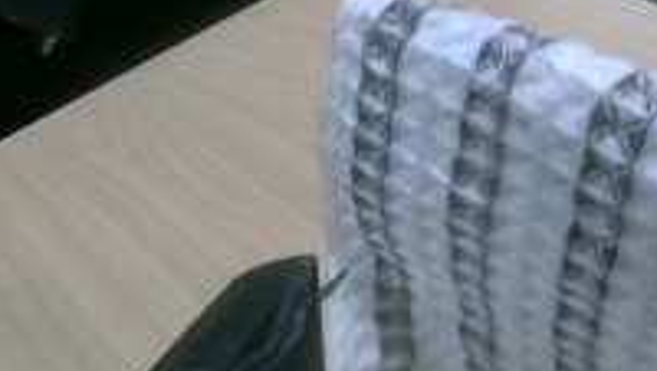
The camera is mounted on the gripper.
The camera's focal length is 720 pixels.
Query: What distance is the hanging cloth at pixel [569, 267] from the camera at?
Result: Roughly 169 millimetres from the viewpoint.
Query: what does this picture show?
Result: a white textured cloth with dark grey stripes is held up near a dark gripper-like piece, with a pale wood-grain surface behind.
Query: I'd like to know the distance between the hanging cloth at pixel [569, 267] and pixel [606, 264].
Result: Around 12 millimetres, point to point.
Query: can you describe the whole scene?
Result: on the right there's a white, bumpy-textured cloth with dark grey stripes running down it. a dark, angled object pokes up from the bottom edge next to it. behind them is a light wood-grain surface, with a black area in the top left corner.
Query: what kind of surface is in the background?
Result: it's a light tan surface with a wood grain look.
